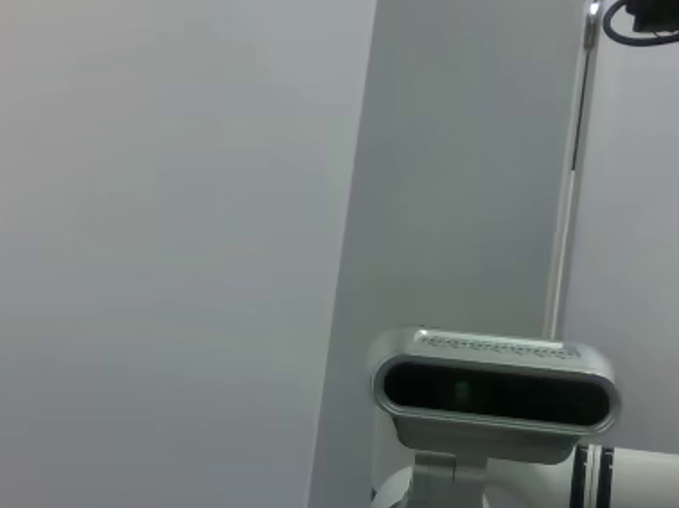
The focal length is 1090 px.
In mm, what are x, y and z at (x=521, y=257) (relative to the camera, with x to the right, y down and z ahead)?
(218, 5, 1341)

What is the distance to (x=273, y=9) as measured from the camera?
2.859 ft

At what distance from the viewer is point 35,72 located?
0.85 meters

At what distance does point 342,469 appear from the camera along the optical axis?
1340 mm

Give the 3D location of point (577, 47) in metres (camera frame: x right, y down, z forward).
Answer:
(0.288, -0.251, 1.389)

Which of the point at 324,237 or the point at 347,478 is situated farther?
the point at 347,478

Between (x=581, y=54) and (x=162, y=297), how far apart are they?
0.76m

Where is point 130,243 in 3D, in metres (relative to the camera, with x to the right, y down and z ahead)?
(-0.160, -0.009, 0.831)

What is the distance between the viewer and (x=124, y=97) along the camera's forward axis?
2.788 ft

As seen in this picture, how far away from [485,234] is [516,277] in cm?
6.7

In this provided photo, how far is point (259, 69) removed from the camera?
2.831 feet

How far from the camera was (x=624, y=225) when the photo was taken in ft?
4.37

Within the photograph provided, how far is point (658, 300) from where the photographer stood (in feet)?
4.29

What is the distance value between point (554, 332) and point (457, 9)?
441 millimetres

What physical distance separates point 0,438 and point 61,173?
0.683ft

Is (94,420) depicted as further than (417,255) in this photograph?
No

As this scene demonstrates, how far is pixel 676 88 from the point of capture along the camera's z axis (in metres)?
1.36

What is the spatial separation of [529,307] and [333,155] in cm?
53.7

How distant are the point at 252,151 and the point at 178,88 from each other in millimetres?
76

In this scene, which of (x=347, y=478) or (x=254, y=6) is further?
(x=347, y=478)

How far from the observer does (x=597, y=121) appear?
1364 millimetres
